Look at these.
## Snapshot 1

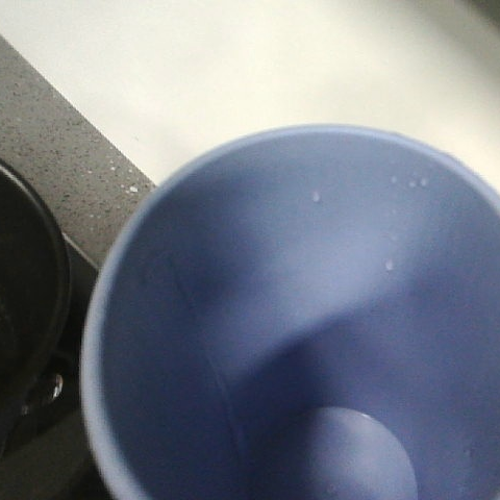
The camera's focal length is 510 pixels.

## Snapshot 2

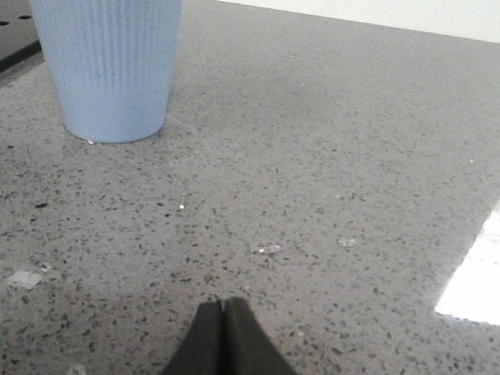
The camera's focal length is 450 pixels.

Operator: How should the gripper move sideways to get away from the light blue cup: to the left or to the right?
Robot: Right
